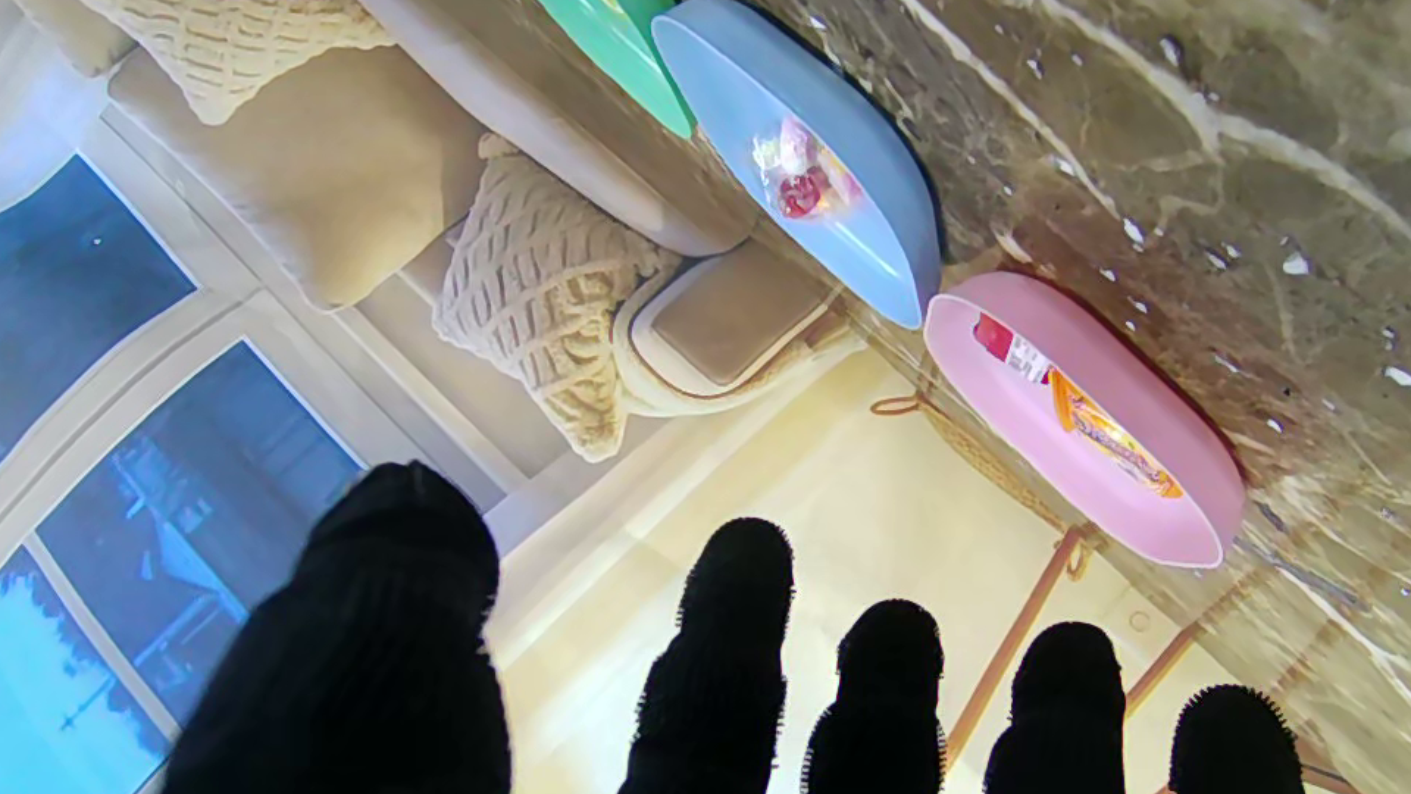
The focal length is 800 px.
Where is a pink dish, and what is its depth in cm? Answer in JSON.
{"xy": [1175, 530], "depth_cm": 30.1}
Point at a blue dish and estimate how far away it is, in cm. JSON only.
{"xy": [751, 78], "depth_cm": 24.8}
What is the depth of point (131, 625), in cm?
55.2
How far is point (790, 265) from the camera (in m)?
0.629
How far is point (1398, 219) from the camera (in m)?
0.129
